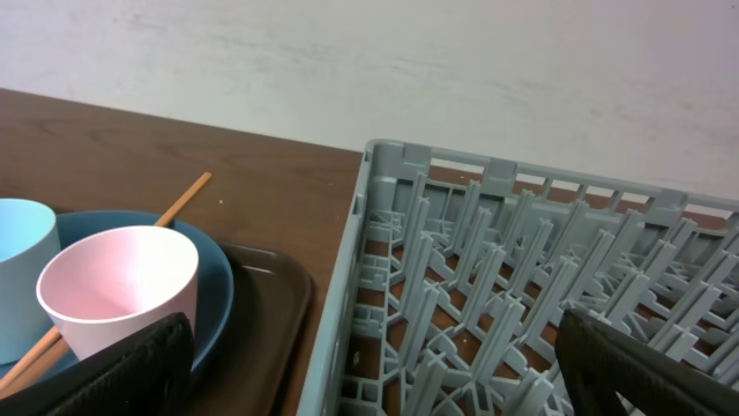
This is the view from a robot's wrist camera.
How far are the white-pink cup located at column 116, row 288 and the point at column 49, row 276 from each other in cm? Reply in plain English. Answer: Looks like 4.2 cm.
Could you work out the distance between the point at column 342, row 58 and the point at column 594, row 290 in cm? Reply in plain English. Answer: The distance is about 41.8 cm.
Would you say the white-pink cup located at column 116, row 288 sits under 10 cm away from the camera? Reply YES or NO. Answer: NO
Which one is farther, camera-wise: the point at column 49, row 276 or the point at column 594, row 290? Reply in plain English. Answer: The point at column 594, row 290 sits farther back.
For this image, determine the depth of the point at column 500, row 75. Give it in cm. Reply in plain English. Answer: I'd say 51.0 cm.
How far are the point at column 500, row 75 and the point at column 440, row 334 from each other in cm? Reply in plain English. Answer: It comes to 38.2 cm.
Could you work out the distance between the point at column 188, row 58 and the point at column 118, row 113 in cm? Reply in plain English. Answer: They're about 15.5 cm apart.
The point at column 118, row 113 is how far from the camera in cm? Reply in plain English. Answer: Around 59.4 cm.
